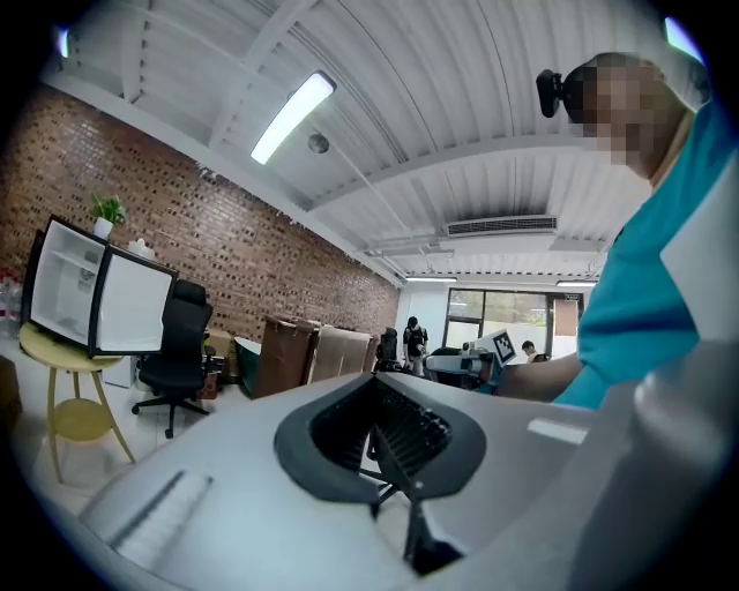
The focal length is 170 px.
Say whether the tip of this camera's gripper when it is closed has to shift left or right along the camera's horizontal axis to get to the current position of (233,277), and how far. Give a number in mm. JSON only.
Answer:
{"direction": "left", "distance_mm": 1564}

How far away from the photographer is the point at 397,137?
1281 mm

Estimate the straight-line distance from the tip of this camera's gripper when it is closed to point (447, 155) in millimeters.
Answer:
1848

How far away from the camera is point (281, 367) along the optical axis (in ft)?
3.581

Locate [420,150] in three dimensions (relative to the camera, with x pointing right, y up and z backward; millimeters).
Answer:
(471, 1398, -1359)

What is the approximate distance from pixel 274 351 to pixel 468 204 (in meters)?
2.524

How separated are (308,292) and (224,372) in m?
1.535

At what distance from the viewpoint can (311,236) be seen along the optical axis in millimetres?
2473

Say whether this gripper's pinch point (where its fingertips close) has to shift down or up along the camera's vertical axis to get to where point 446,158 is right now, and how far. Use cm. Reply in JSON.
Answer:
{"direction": "up", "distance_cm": 126.8}

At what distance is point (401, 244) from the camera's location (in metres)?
2.812

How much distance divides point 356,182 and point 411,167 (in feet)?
2.454

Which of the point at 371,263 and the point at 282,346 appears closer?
the point at 282,346

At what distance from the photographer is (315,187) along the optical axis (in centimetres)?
204.8

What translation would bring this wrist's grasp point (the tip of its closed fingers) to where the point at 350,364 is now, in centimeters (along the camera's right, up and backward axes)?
(-21.8, -62.0, -152.1)

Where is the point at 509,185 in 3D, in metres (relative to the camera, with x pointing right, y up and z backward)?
(1.472, 1.182, -1.386)

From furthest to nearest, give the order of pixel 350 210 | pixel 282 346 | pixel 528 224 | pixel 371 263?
1. pixel 371 263
2. pixel 350 210
3. pixel 528 224
4. pixel 282 346

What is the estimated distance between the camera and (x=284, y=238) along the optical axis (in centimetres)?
213.8

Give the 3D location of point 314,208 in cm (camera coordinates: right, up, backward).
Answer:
(-81.3, 124.3, -226.0)

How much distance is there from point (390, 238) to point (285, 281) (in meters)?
1.841

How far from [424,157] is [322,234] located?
1.832 metres

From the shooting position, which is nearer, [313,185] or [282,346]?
[282,346]

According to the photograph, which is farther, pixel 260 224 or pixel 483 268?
pixel 483 268

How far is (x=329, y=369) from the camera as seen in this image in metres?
1.405

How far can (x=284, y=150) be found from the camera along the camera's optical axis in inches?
59.14

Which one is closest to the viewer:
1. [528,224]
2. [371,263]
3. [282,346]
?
[282,346]

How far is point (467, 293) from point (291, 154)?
160.78 inches

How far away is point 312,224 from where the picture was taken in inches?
96.50
